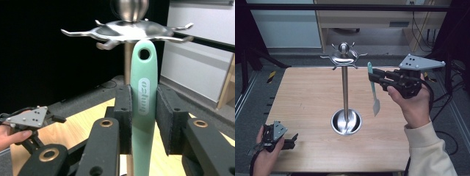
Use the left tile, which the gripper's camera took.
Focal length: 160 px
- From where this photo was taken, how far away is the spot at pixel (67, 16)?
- 133.1 cm
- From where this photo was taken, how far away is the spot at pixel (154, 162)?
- 45.0 cm
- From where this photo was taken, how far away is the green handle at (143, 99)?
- 10.2 cm
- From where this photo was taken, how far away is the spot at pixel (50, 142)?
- 54.6 cm
